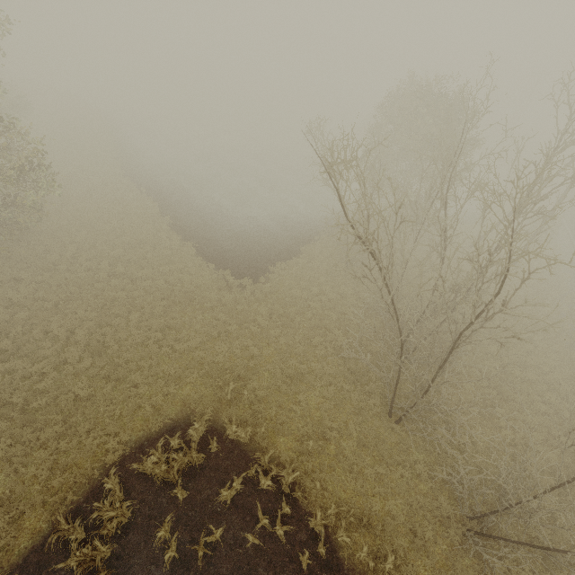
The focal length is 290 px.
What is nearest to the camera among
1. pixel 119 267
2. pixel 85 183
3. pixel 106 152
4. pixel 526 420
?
pixel 526 420

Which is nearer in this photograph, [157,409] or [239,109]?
[157,409]

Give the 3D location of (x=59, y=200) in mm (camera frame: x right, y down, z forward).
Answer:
(-18802, -7157, 23734)

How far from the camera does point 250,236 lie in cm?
2362

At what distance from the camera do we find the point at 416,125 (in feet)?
68.4

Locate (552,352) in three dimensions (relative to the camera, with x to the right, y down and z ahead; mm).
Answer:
(16134, 3972, 17531)

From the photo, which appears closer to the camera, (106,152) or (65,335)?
(65,335)

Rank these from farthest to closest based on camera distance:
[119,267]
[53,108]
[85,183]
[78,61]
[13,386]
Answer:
[78,61] → [53,108] → [85,183] → [119,267] → [13,386]

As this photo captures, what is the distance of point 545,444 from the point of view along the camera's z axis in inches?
541

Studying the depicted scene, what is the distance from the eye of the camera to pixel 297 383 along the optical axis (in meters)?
14.5

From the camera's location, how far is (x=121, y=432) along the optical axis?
1143cm

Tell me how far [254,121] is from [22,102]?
3227 centimetres

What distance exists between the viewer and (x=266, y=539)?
10117 mm

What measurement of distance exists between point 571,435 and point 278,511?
14.7m

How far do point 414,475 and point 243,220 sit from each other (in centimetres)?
2128

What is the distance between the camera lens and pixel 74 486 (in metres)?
10.5

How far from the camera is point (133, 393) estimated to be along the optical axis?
12.9 metres

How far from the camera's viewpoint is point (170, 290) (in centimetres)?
1736

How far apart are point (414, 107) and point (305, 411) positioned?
2008 centimetres

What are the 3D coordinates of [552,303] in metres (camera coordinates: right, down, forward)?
(19.92, 1.18, 21.64)
